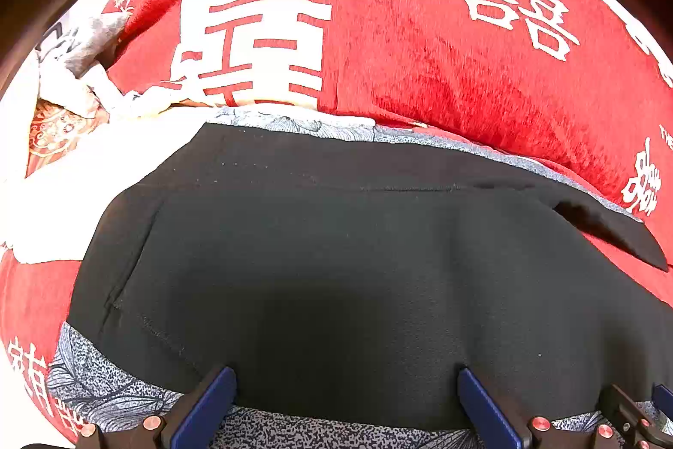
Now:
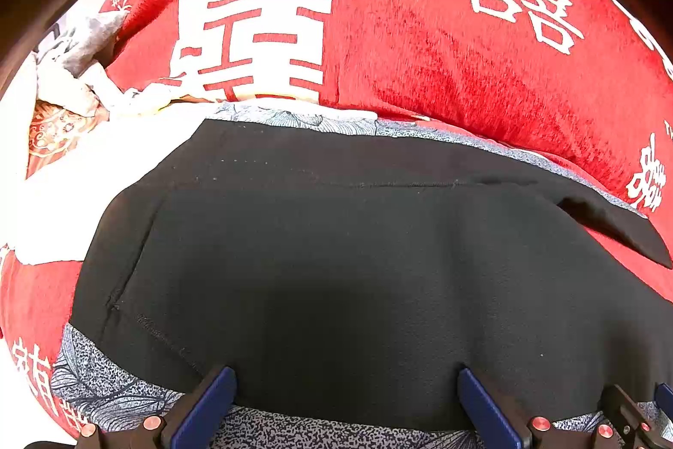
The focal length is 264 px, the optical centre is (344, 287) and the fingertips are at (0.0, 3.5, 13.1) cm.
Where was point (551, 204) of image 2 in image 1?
[548, 208]
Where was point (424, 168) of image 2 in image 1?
[422, 173]
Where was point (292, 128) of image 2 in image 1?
[291, 133]
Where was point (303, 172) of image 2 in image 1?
[302, 176]
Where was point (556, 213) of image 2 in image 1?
[552, 216]
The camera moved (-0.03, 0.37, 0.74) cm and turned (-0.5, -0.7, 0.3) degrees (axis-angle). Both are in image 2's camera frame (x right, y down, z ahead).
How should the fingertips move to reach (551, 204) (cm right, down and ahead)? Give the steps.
Same point in image 1: (548, 208)
Lens distortion: too large to triangulate
Depth ≈ 15.6 cm
Right of the camera ≈ 16.6 cm
Down from the camera ≈ -6.7 cm
Offset = (right, down, depth) - fingertips = (16.6, -6.7, 15.6) - (0.0, 3.5, 13.1) = (16.6, -10.2, 2.5) cm
Between the fingers? no
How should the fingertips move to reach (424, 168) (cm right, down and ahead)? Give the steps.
Same point in image 1: (422, 173)
Lens distortion: too large to triangulate
Depth ≈ 17.4 cm
Right of the camera ≈ 5.9 cm
Down from the camera ≈ -8.8 cm
Offset = (right, down, depth) - fingertips = (5.9, -8.8, 17.4) - (0.0, 3.5, 13.1) = (5.9, -12.3, 4.3) cm
Between the fingers? no
